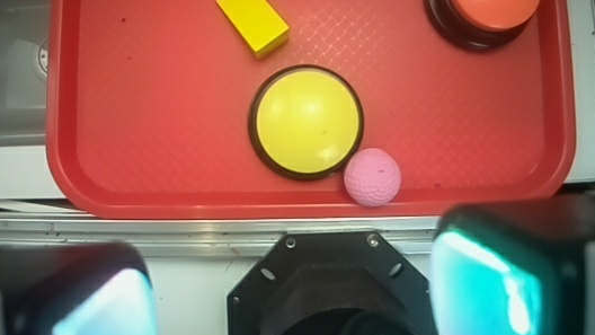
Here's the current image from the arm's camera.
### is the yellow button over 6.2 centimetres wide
yes

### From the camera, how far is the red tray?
28.8 centimetres

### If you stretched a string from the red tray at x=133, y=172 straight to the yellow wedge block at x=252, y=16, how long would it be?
15.1 centimetres

